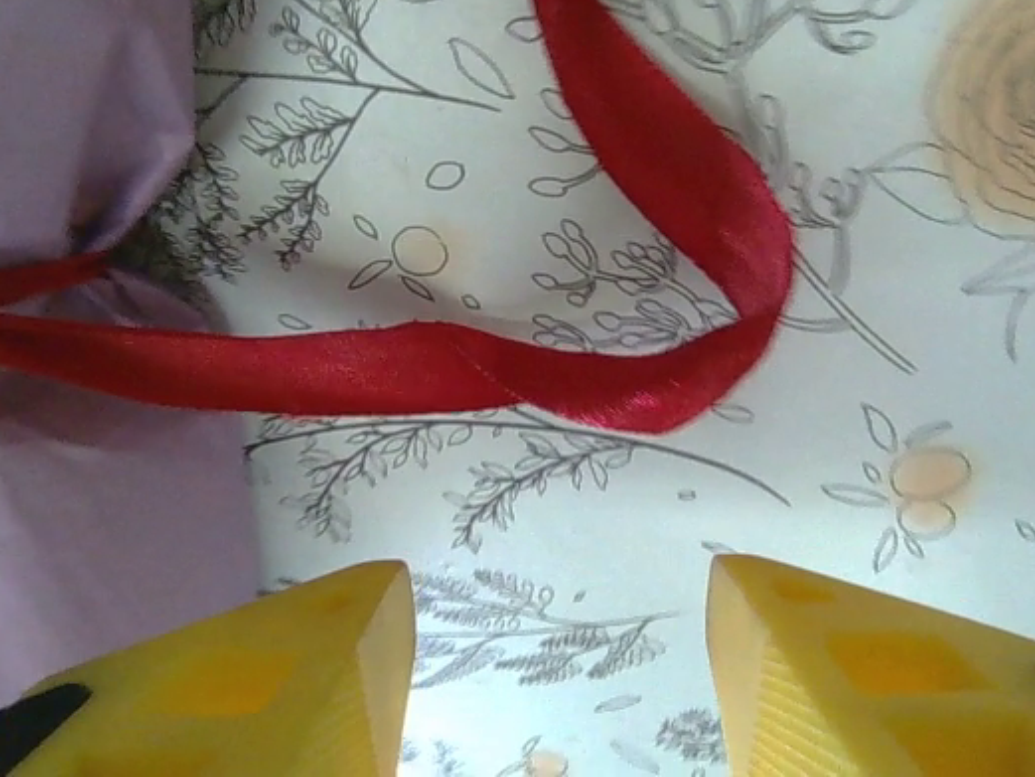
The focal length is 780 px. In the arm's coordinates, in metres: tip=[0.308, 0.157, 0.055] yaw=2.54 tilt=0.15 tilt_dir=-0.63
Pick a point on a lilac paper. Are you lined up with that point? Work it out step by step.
Lilac paper: pixel (80, 519)
Where the gripper would land: (588, 438)
Gap right in the picture ≈ -0.066 m
Gap up in the picture ≈ 0.002 m
Picture right, in the arm's axes = (cos(yaw), sin(yaw)) = (cos(2.54), sin(2.54)) = (-0.824, 0.566)
Picture up, in the arm's axes = (-sin(yaw), cos(yaw)) = (-0.566, -0.824)
Move = gap right × picture right + gap up × picture up = -0.066 × (-0.824, 0.566) + 0.002 × (-0.566, -0.824) = (0.053, -0.039) m
Target = tip + move = (0.308, 0.157) + (0.053, -0.039) = (0.361, 0.118) m
Length of the move = √(0.053² + (-0.039)²) = 0.066 m
Lined up (within 0.02 m)? 0.066 ≥ 0.02, so no
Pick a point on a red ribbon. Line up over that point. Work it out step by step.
Red ribbon: pixel (658, 146)
Where the gripper would land: (588, 438)
Gap right in the picture ≈ 0.010 m
Gap up in the picture ≈ 0.044 m
Picture right, in the arm's axes = (cos(yaw), sin(yaw)) = (cos(2.54), sin(2.54)) = (-0.824, 0.566)
Picture up, in the arm's axes = (-sin(yaw), cos(yaw)) = (-0.566, -0.824)
Move = gap right × picture right + gap up × picture up = 0.010 × (-0.824, 0.566) + 0.044 × (-0.566, -0.824) = (-0.033, -0.031) m
Target = tip + move = (0.308, 0.157) + (-0.033, -0.031) = (0.275, 0.126) m
Length of the move = √((-0.033)² + (-0.031)²) = 0.045 m
Already lined up (within 0.02 m)? 0.045 ≥ 0.02, so no
